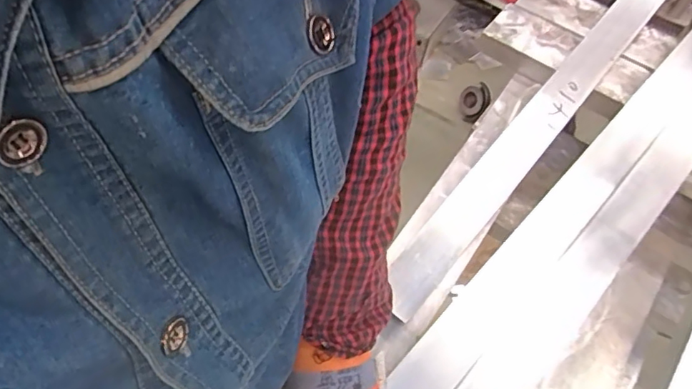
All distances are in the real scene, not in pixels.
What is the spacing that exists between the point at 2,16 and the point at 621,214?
721 millimetres

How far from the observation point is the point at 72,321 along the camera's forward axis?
192mm

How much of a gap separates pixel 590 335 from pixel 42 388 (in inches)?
33.69

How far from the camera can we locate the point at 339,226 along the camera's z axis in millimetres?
427

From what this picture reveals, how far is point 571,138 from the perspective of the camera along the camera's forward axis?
0.951 metres

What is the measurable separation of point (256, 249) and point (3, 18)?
168 mm

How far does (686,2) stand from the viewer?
2010 mm

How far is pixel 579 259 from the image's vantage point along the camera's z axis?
68.0 cm

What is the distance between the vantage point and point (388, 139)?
1.317 feet

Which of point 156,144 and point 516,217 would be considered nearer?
point 156,144

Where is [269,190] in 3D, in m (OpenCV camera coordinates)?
(-0.037, -0.001, 0.245)

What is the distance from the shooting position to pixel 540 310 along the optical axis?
0.683 metres

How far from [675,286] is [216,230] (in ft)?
3.354

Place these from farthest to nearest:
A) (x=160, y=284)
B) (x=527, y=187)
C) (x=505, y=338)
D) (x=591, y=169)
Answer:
1. (x=527, y=187)
2. (x=591, y=169)
3. (x=505, y=338)
4. (x=160, y=284)

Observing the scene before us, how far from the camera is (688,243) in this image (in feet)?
2.876

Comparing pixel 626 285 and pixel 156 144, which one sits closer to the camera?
pixel 156 144

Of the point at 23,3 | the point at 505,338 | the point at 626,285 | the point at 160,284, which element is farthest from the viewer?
the point at 626,285

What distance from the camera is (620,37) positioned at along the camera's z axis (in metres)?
0.864

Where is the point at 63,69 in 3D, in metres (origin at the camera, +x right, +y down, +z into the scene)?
(-0.080, -0.035, 0.143)

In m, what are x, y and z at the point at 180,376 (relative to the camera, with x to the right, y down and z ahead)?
(-0.074, 0.081, 0.223)

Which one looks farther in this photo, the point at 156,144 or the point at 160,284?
the point at 160,284

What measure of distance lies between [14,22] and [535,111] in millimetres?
783

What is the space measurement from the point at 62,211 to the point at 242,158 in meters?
0.076
